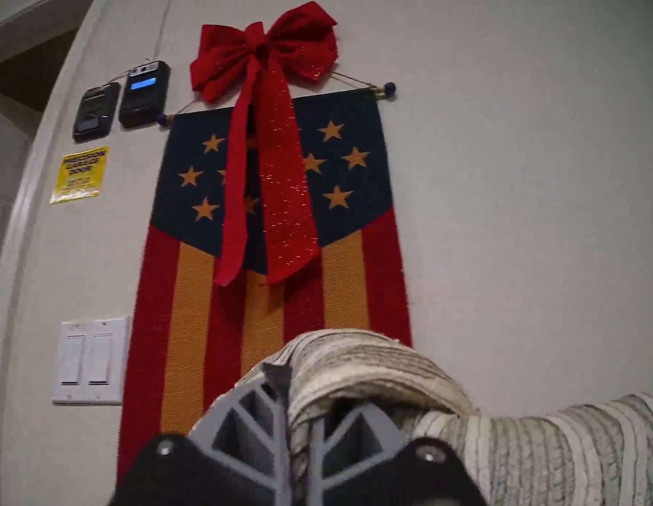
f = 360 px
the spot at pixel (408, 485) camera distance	6 cm
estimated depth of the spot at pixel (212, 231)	47 cm
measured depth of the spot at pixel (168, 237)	47 cm
